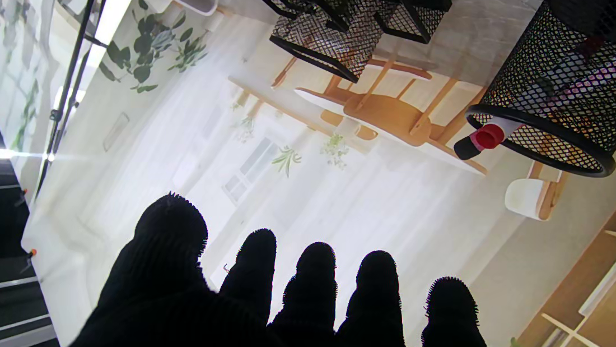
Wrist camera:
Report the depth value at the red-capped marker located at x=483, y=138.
~188 millimeters
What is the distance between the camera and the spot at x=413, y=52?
~462 millimeters
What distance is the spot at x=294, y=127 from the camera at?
~637 millimeters
